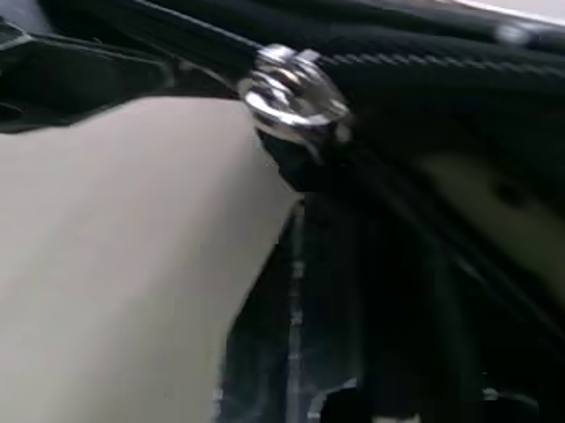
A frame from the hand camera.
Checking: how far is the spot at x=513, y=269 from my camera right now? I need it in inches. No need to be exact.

3

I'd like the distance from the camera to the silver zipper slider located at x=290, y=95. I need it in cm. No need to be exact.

7

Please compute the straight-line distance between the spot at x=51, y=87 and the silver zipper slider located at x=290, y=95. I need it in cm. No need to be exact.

4

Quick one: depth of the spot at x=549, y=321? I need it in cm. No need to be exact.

7

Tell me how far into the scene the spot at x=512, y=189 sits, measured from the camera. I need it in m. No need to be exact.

0.07

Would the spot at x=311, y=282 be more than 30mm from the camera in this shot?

Yep.

